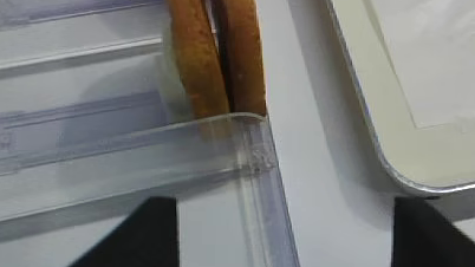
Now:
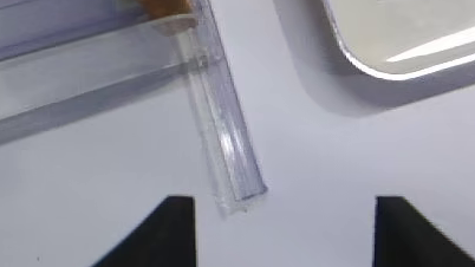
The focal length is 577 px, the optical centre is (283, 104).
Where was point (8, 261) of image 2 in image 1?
out of view
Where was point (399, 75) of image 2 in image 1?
[439, 188]
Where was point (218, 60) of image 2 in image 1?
[269, 168]
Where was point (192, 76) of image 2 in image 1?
[243, 181]
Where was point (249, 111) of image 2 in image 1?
[293, 217]
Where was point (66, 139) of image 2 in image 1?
hidden
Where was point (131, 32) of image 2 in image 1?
[193, 140]
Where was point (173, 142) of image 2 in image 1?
[219, 239]
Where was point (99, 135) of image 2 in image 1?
hidden
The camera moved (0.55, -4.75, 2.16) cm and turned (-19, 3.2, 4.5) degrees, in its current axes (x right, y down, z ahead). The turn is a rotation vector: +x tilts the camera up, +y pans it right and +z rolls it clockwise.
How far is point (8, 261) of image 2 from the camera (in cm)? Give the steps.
In image 1: out of view, so can't triangulate
Depth by eye ~ 27.5 cm
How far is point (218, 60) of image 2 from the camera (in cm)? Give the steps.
In image 1: (269, 168)
Lens distortion: small
Corrected for the turn = (269, 168) rotated by (19, -3.2, -4.5) degrees = (233, -23)
Shift in y = -23 - 60 = -83 px
Pixels from centre = -23 - 104 = -127 px
Depth = (focal length * move down - pixels from centre * move ahead) / shift = (577 * (-4.75) - (-127) * 2.16) / (-83) = (-2740.75 - (-274.32)) / (-83) = -2466.43 / (-83) = 29.7 cm
